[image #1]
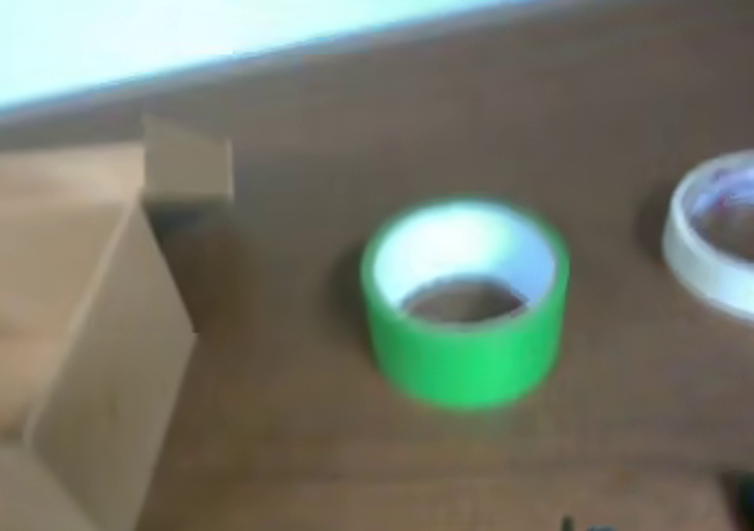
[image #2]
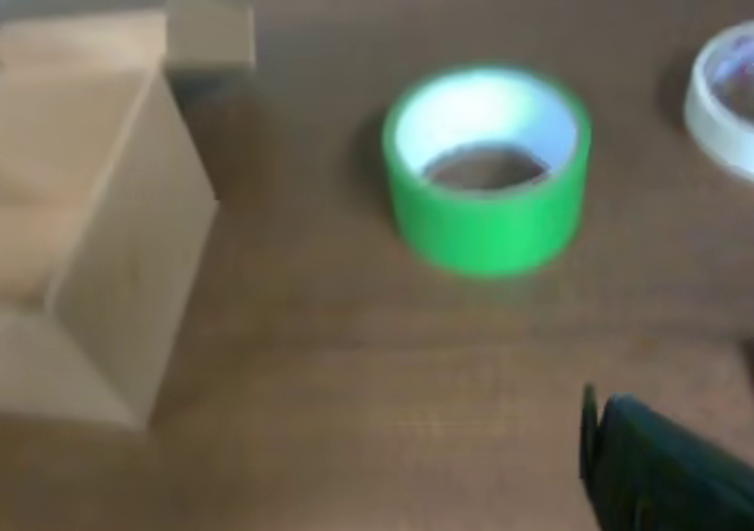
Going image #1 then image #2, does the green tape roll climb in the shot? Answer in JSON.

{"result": "yes"}

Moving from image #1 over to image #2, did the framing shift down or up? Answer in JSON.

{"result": "down"}

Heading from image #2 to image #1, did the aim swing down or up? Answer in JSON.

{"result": "up"}

